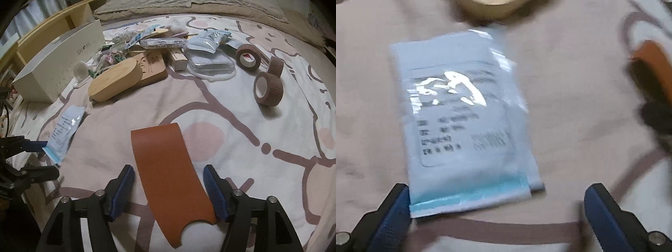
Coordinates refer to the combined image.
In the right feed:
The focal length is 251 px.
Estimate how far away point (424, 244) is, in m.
0.107
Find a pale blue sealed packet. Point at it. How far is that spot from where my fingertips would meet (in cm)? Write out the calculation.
Where the fingertips would meet: at (496, 186), depth ~ 13.1 cm
Pale blue sealed packet: at (458, 122), depth ~ 13.0 cm
Forward = object depth - fingertip depth = 13.0 - 13.1 = -0.1 cm
Right of the fingertips ~ -2.0 cm
Down from the fingertips ~ -3.4 cm
Straight-line distance = sqrt(forward**2 + right**2 + down**2) = sqrt((-0.1)**2 + (-2.0)**2 + (-3.4)**2) = 3.9 cm
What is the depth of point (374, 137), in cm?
11.9
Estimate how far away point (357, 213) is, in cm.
10.3
